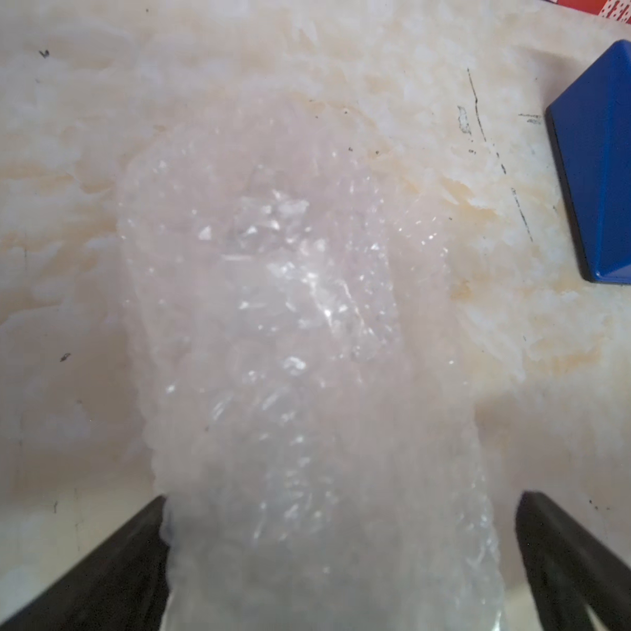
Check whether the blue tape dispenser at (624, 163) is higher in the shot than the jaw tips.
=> yes
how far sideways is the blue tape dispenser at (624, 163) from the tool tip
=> 19.2cm to the right
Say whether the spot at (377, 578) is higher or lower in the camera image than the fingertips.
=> lower
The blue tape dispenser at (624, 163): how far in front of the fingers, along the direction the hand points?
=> approx. 19.8cm
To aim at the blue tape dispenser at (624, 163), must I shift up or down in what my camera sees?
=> up
